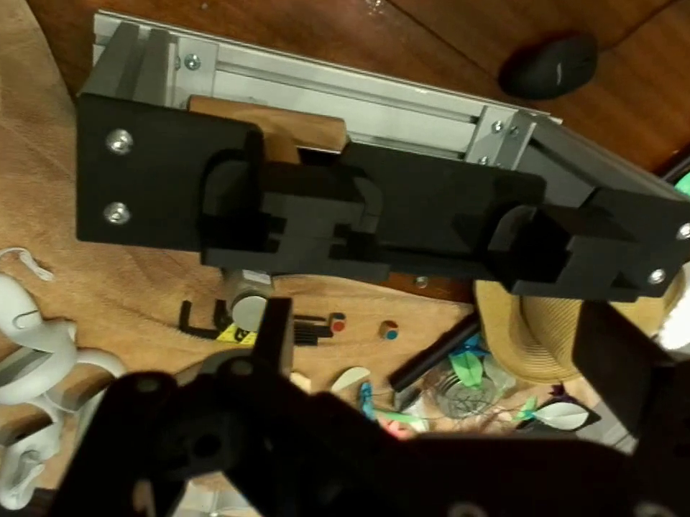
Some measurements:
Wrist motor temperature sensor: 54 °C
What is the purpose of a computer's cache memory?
Cache memory stores frequently used data so that the processor can access it more quickly.
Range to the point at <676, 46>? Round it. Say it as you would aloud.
sixty-two centimetres
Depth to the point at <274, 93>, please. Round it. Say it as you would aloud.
forty-nine centimetres
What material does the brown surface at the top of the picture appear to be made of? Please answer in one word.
Wood
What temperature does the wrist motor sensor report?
The wrist motor sensor reports a temperature of 54 °C.
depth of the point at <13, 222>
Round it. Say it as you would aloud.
fifty-two centimetres
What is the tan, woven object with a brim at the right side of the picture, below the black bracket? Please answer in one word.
Hat
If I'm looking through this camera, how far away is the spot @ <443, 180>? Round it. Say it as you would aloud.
thirty-two centimetres
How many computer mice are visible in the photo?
There is one computer mouse visible in the photo.
